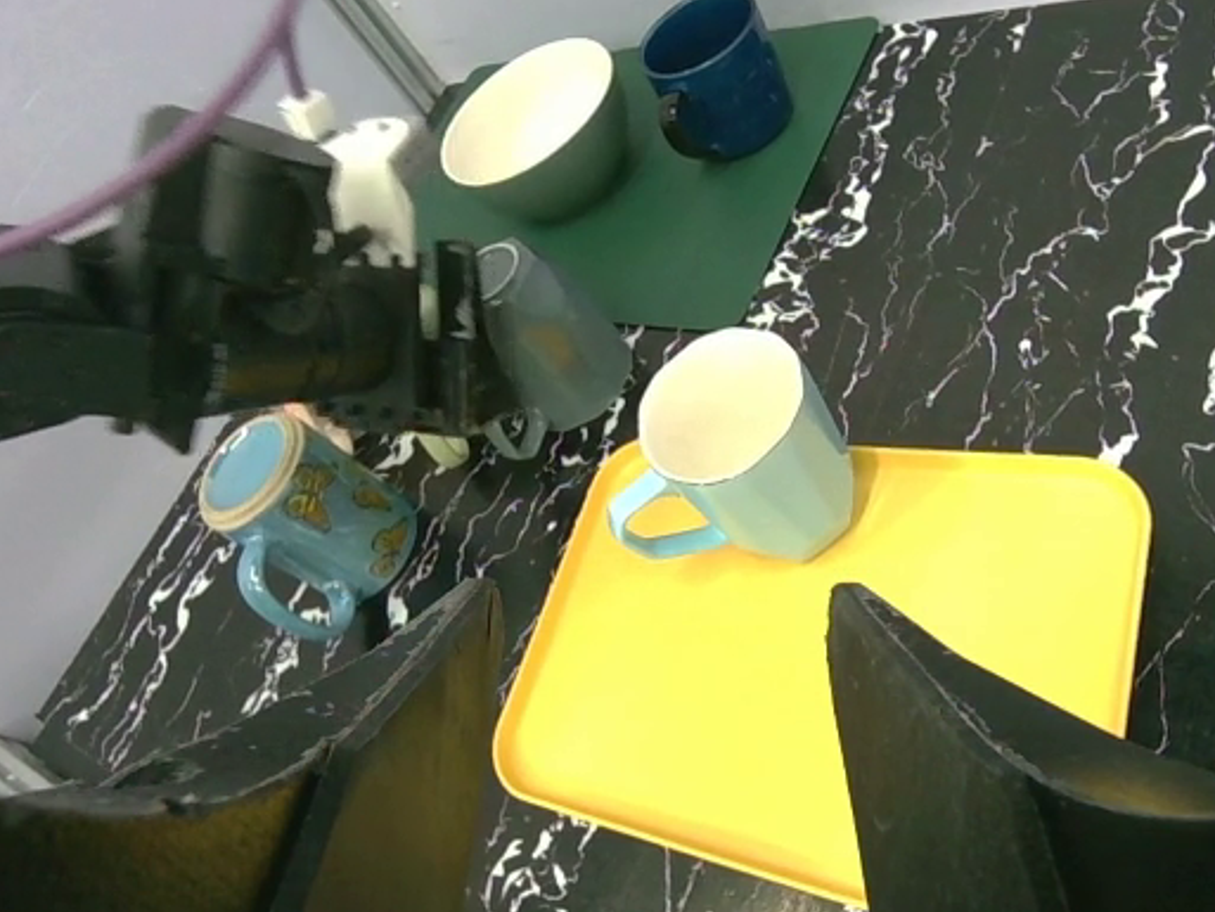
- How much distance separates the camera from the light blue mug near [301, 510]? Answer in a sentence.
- Its depth is about 55.8 centimetres.
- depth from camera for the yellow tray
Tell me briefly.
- Approximately 47.6 centimetres.
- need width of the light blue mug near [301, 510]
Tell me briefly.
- Around 13.0 centimetres across.
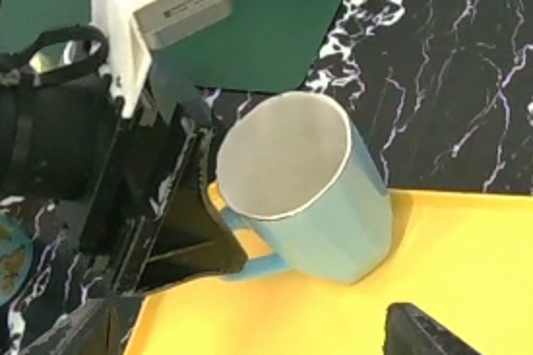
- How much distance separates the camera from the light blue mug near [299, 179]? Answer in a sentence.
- Its depth is about 45.2 centimetres.
